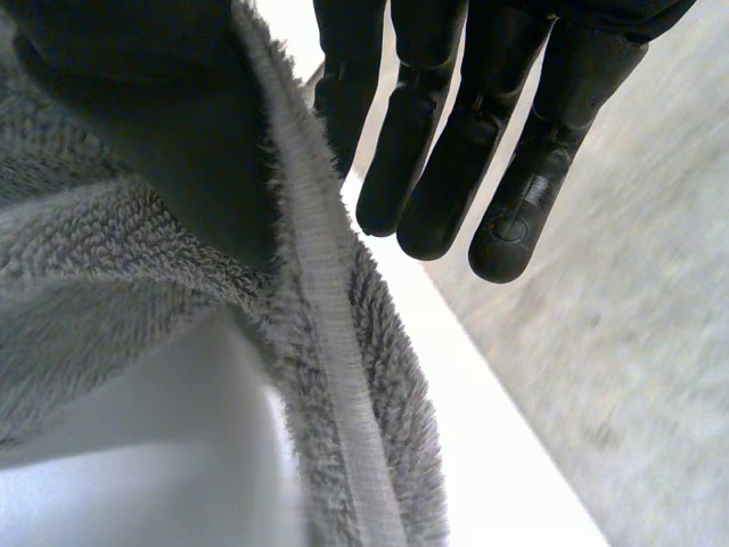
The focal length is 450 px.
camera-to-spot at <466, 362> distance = 592 mm
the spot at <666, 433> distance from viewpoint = 493 mm
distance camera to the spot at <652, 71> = 547 mm
